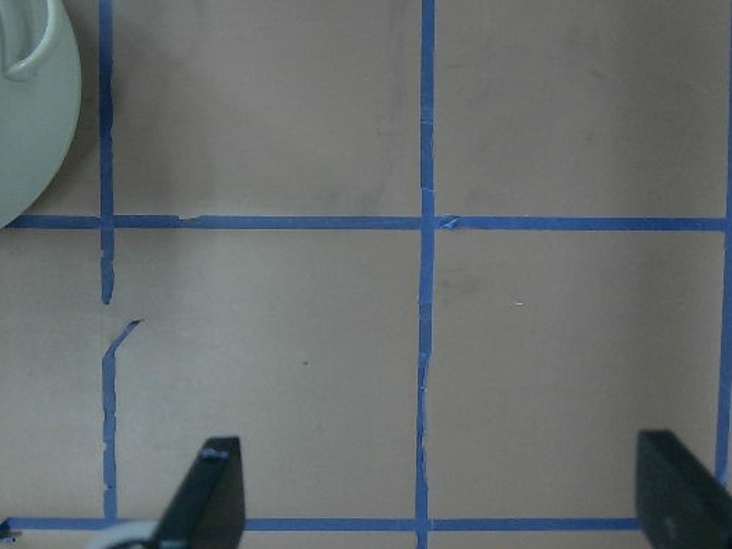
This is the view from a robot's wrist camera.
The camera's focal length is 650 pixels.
<question>What planar move lines the claw up with the pot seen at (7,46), no forward motion, in mm? Number only. Use signs: + is right and up.</question>
<answer>(-227, 131)</answer>
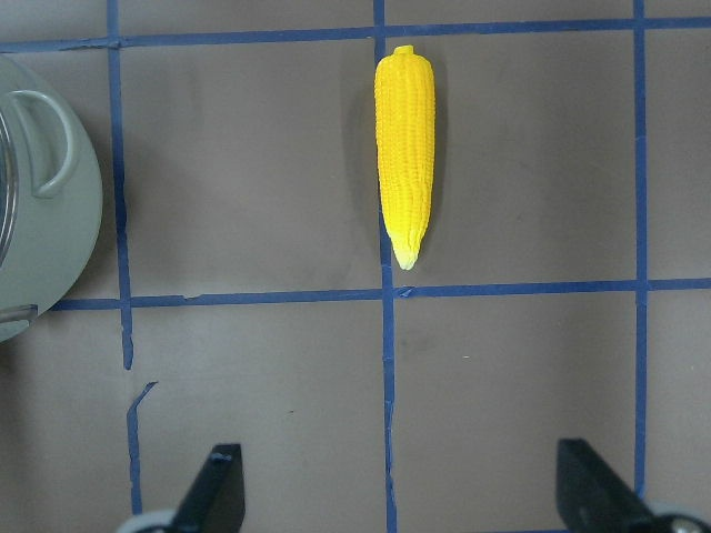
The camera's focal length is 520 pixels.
<question>What planar move lines the claw up with the pot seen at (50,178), no forward motion, in mm? Number only. Use signs: + is right and up.</question>
<answer>(-233, 100)</answer>
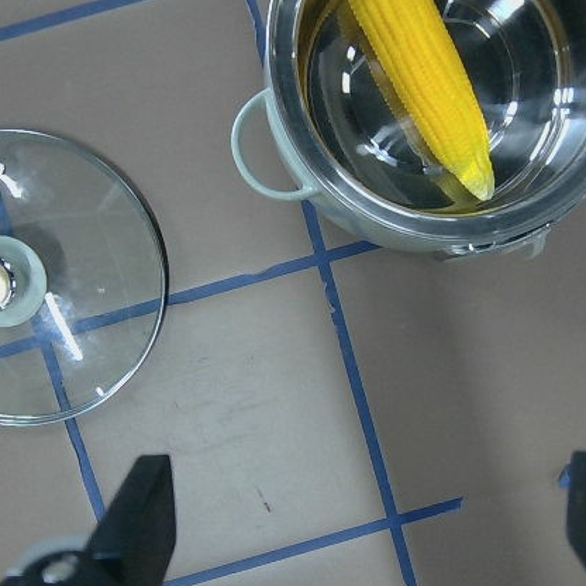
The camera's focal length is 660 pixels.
<question>What planar move lines the claw up with the pot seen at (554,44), no forward motion, in mm? Number only. Positive means right and up.</question>
<answer>(147, 160)</answer>
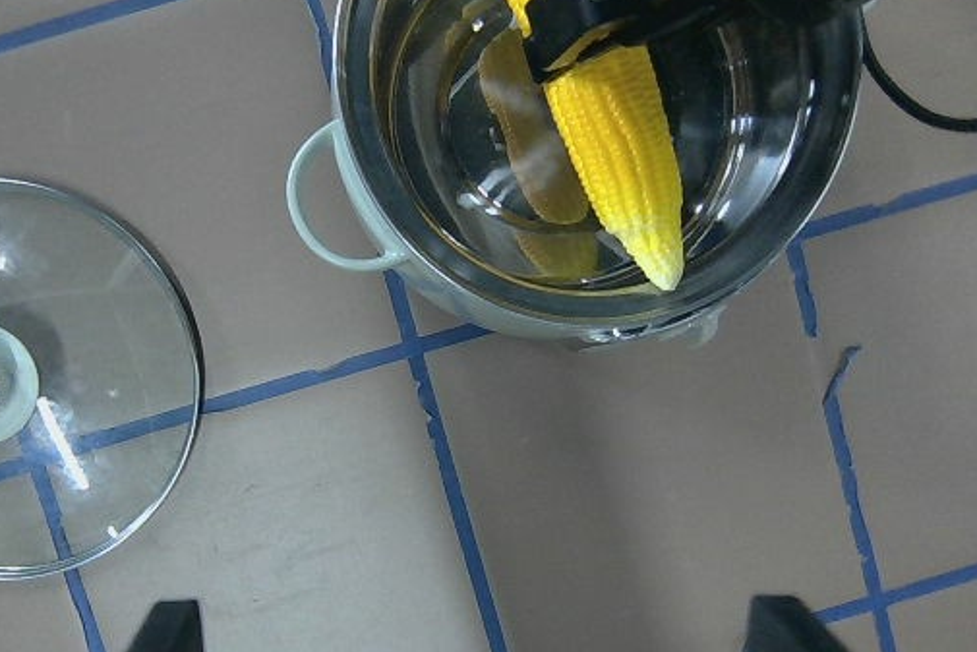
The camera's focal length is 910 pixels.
<question>What planar move lines the claw up with the pot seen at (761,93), no forward motion, in mm? Number only. Use signs: + is right and up.</question>
<answer>(159, 129)</answer>
